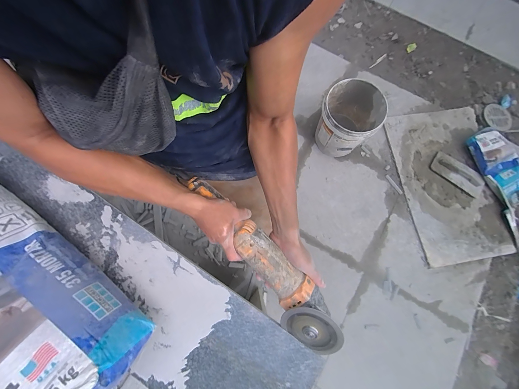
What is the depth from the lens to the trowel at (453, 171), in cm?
130.2
